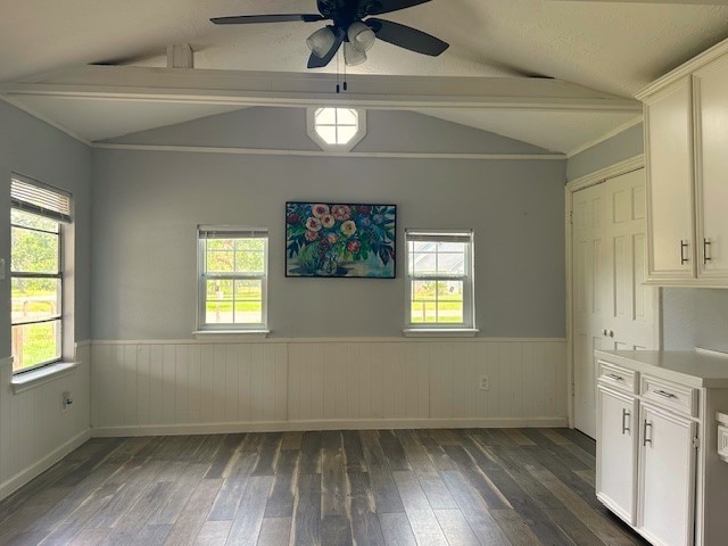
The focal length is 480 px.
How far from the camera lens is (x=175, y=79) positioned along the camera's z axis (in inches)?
117

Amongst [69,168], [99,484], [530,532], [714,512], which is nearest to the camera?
[714,512]

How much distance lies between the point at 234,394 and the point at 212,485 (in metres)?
1.12

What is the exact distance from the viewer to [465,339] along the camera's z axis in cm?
443

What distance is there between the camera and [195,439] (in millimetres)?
4098

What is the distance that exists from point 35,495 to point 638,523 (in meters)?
3.53

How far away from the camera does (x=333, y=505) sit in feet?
9.53

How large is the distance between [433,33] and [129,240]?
301cm

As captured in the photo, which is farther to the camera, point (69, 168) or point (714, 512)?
point (69, 168)

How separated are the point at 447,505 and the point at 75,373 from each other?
10.1 feet

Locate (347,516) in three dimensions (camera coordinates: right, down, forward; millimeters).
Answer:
(-94, 1398, 2768)

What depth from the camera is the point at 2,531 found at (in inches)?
103

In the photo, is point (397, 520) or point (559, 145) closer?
point (397, 520)

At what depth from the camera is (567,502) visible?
117 inches

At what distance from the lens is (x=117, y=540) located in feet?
8.26

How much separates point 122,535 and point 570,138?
14.0ft

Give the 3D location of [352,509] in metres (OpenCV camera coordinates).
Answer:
(-0.07, 1.40, 2.87)

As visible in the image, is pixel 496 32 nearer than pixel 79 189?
Yes

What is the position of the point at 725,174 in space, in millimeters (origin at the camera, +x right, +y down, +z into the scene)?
(1701, -463, 2275)

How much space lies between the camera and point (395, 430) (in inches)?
170

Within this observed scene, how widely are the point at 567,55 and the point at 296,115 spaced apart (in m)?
2.34

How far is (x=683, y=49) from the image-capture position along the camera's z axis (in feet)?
8.45

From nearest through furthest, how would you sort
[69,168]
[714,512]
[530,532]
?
[714,512] → [530,532] → [69,168]
